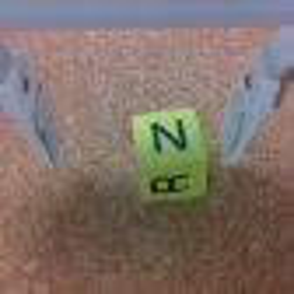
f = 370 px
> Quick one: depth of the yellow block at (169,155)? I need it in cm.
17.0 cm
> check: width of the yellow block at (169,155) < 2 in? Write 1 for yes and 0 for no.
1
